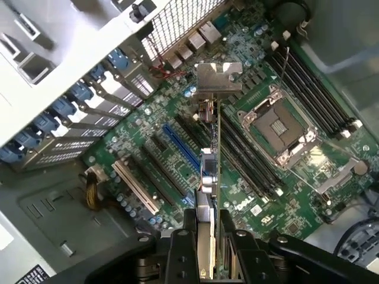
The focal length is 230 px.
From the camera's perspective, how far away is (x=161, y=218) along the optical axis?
1.023ft

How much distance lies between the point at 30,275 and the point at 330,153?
13.71 inches

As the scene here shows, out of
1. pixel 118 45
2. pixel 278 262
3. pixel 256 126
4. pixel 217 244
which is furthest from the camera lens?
pixel 256 126

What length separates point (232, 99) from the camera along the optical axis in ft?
0.997

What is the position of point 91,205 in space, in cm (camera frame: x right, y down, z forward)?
(-10.5, 6.6, 25.1)

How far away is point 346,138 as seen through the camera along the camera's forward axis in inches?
12.24

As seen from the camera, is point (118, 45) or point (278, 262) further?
point (118, 45)

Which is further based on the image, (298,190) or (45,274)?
(298,190)

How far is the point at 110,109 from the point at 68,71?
0.284ft

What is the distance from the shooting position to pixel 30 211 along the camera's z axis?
193 millimetres

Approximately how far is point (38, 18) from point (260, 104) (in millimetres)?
329

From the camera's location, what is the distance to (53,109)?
19.6 cm

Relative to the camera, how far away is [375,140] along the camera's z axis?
1.020 ft

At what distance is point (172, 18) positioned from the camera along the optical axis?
0.212 m

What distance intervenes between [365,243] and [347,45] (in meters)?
0.265

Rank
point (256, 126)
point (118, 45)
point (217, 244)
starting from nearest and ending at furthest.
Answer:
point (217, 244) < point (118, 45) < point (256, 126)

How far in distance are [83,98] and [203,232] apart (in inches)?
5.72

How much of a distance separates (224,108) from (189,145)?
0.221ft

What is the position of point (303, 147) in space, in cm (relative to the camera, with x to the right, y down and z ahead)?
(15.0, 0.4, 30.5)

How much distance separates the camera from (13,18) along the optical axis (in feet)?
1.000

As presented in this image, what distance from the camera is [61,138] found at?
218 mm

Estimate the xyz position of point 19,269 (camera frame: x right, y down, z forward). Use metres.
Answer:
(-0.125, 0.093, 0.171)
